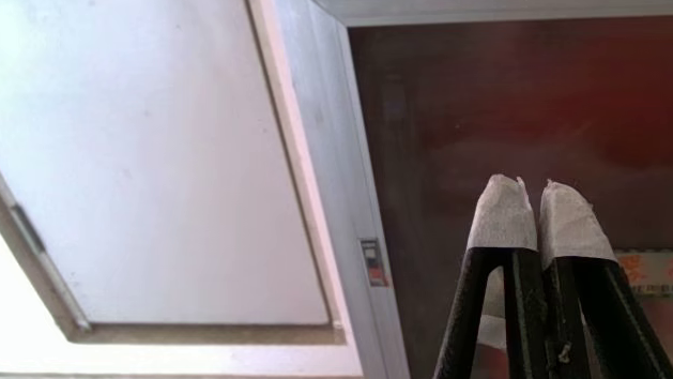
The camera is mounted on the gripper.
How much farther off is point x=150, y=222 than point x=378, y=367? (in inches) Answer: Something like 8.6 in.
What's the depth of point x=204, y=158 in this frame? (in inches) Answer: Maybe 46.5 in.
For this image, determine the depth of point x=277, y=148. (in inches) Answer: It's about 44.6 in away.
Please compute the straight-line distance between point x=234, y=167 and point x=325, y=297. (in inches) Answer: They're about 12.1 in apart.
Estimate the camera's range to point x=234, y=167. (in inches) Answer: Around 46.3 in.
